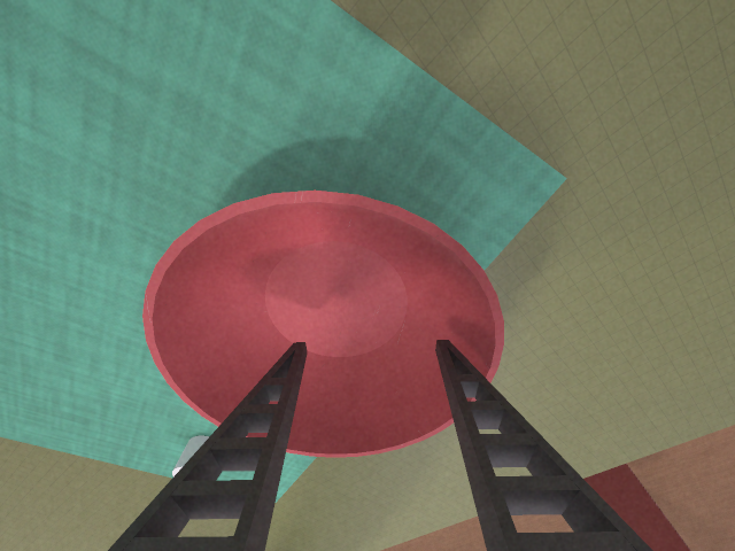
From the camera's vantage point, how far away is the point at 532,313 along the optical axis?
0.15 m

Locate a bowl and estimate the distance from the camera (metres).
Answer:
(329, 301), 0.135 metres

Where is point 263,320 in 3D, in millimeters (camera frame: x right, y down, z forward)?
(-51, 22, 138)

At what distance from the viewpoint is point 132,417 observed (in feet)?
0.61

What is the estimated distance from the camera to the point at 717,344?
157 millimetres

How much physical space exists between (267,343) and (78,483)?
248 millimetres

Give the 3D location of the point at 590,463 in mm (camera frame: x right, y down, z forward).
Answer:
(173, 145, 219)

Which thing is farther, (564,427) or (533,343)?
(564,427)

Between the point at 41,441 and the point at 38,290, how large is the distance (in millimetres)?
145

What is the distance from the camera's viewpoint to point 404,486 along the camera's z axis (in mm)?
236

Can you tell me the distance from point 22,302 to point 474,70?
0.23 m

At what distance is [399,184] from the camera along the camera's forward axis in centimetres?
11.2

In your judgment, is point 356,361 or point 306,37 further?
point 356,361

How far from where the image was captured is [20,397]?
0.18 m

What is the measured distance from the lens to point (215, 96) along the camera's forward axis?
0.318ft

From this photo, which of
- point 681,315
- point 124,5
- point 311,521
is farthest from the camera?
point 311,521

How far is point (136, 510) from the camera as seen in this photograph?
257mm

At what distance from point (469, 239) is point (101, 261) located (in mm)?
165
